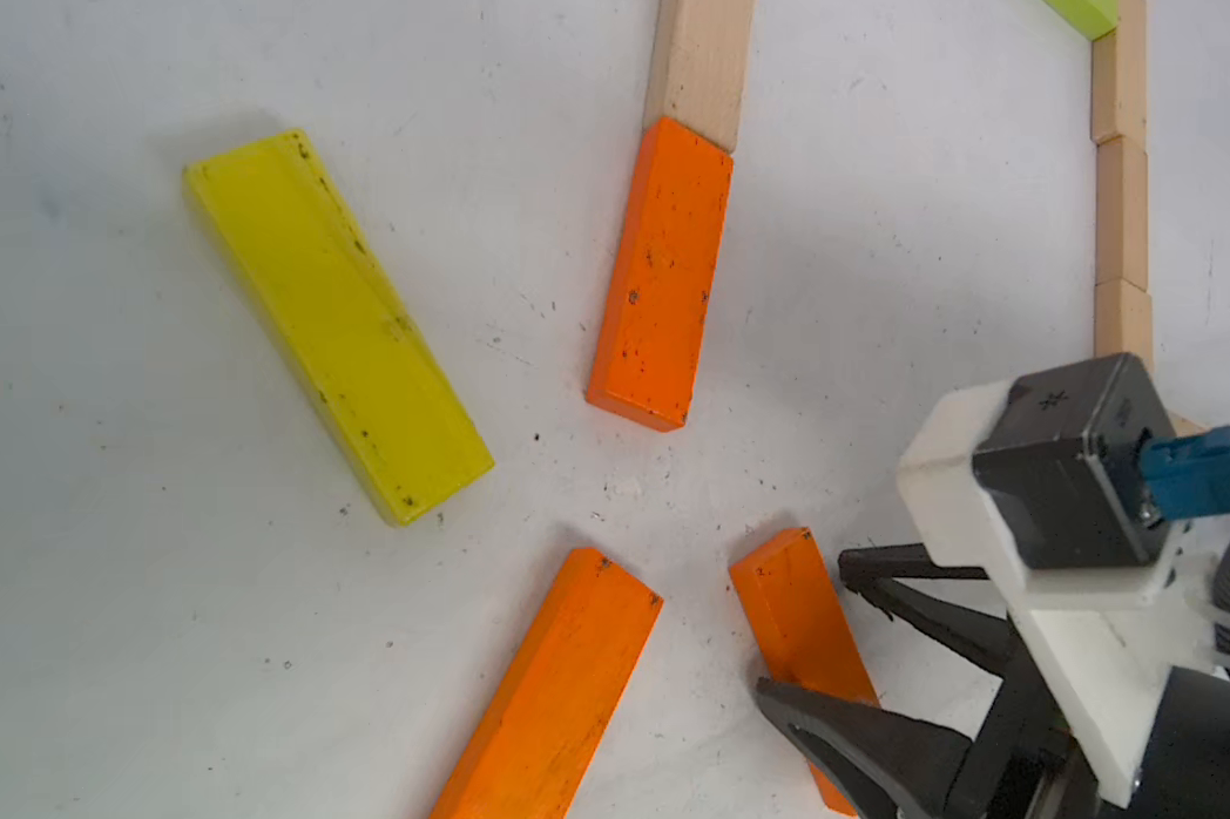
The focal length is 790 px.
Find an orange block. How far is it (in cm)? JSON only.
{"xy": [675, 208], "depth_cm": 24.6}
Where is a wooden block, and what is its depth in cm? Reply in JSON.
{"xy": [346, 334], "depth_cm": 18.7}
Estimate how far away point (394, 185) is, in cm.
21.1
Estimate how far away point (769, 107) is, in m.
0.29
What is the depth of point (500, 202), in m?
0.23
